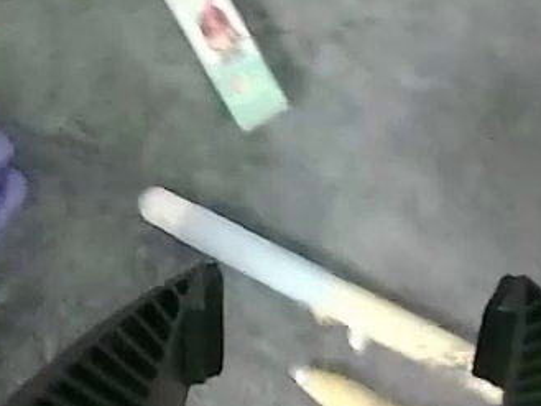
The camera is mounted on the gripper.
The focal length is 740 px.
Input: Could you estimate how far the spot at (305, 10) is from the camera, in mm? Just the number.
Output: 240
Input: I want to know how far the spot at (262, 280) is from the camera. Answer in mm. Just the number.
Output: 234
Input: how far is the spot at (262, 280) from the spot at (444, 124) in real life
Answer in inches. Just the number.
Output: 3.0
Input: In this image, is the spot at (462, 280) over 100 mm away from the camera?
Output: Yes
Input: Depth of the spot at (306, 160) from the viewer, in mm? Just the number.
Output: 238
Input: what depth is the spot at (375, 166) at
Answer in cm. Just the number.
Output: 23.8
